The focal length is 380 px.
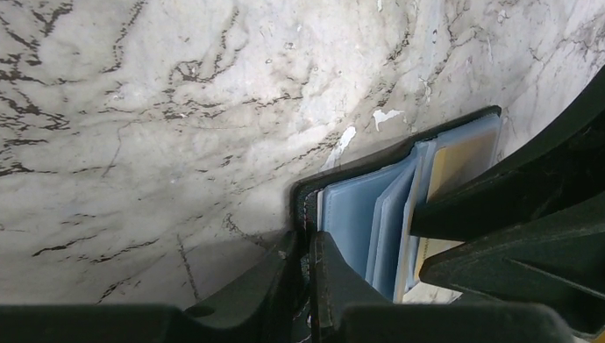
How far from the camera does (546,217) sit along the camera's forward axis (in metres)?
0.150

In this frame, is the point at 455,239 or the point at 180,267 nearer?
the point at 180,267

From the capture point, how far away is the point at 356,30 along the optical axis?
0.138 m

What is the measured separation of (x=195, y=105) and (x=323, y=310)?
6.7cm

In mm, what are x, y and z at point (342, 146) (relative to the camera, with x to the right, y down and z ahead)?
(16, -10, 153)

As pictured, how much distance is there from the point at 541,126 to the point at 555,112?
27 mm

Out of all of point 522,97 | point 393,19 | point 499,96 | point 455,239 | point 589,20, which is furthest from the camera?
point 589,20

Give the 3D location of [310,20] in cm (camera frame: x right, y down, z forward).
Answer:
(0.3, -4.8, 12.4)

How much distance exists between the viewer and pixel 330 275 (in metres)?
0.095

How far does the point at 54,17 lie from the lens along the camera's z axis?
0.273 ft

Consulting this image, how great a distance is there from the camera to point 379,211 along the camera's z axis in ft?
0.544

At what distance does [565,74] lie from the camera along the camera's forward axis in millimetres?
293

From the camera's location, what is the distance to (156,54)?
0.098m

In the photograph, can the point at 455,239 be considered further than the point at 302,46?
Yes

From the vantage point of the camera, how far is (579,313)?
0.531 feet

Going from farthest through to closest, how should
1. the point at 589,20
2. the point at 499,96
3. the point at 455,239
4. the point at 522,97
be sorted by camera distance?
the point at 589,20 → the point at 522,97 → the point at 499,96 → the point at 455,239

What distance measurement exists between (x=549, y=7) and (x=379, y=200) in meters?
0.181

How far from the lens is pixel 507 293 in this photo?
169 millimetres

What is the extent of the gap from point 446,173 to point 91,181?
0.545 feet

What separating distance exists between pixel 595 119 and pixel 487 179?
0.052 metres

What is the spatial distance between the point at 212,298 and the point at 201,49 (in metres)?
0.065

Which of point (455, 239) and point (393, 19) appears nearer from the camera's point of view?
point (393, 19)

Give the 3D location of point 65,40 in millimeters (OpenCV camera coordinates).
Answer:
(-51, -28, 85)
